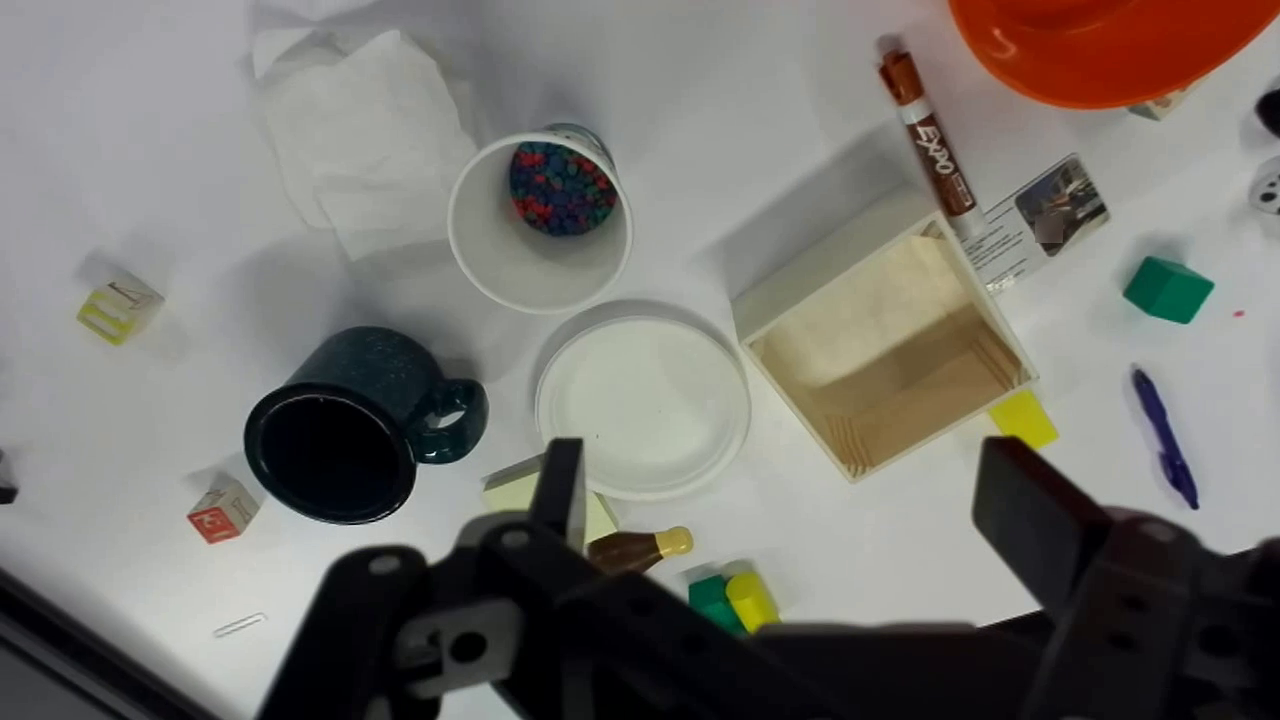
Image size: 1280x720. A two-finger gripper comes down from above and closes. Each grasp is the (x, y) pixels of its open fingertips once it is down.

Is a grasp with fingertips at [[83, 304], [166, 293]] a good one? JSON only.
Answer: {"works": true}

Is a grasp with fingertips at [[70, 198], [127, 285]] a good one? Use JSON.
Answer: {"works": false, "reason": "finger_hits_object"}

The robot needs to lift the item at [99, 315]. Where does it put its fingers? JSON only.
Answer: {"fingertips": [[90, 279], [166, 329]]}

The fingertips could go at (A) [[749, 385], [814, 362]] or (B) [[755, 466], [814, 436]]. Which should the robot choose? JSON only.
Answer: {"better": "A", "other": "finger_hits_object"}

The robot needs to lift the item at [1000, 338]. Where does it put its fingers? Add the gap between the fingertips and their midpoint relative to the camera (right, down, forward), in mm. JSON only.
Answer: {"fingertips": [[774, 405], [817, 380]], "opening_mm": 32, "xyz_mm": [98, 18, 480]}

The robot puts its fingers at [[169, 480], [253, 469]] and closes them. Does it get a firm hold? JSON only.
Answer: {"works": false, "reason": "slips"}

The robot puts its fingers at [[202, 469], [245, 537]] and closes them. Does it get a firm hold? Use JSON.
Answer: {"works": true}

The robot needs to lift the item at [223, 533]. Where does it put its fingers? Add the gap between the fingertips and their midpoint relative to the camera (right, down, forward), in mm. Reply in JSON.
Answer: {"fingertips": [[198, 471], [262, 533]], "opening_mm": 70, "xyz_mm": [-322, 108, 571]}

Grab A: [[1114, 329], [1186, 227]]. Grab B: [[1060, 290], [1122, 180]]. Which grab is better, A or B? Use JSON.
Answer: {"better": "A", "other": "misses"}

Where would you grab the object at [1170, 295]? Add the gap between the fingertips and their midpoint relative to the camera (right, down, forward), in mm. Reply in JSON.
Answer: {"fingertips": [[1104, 278], [1214, 299]], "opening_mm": 74, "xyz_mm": [323, -48, 461]}

